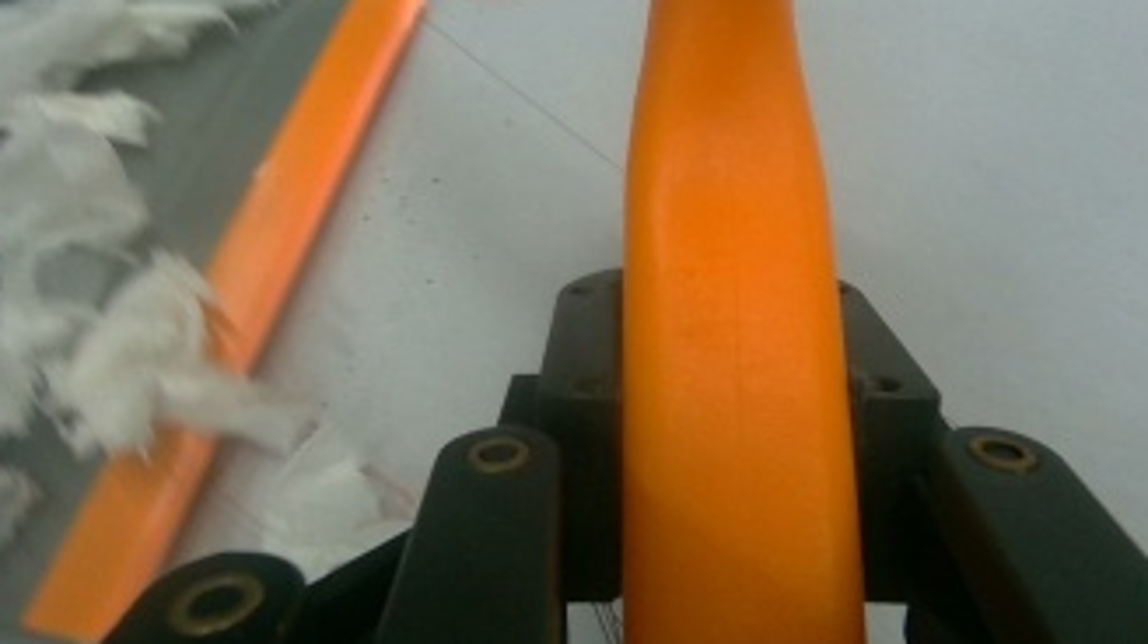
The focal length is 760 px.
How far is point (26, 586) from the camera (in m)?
0.15
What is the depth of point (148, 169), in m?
0.19
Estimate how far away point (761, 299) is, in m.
0.08
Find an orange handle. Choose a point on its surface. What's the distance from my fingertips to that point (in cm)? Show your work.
Where the fingertips would meet: at (696, 334), depth ≈ 11.2 cm
Orange handle: at (743, 586), depth ≈ 6.9 cm
Ahead = object depth − fingertip depth = 6.9 − 11.2 = -4.3 cm
Right of the fingertips ≈ 0.1 cm
Down from the fingertips ≈ 2.0 cm
Straight-line distance = √(ahead² + right² + down²) = √((-4.3)² + 0.1² + 2.0²) = 4.7 cm
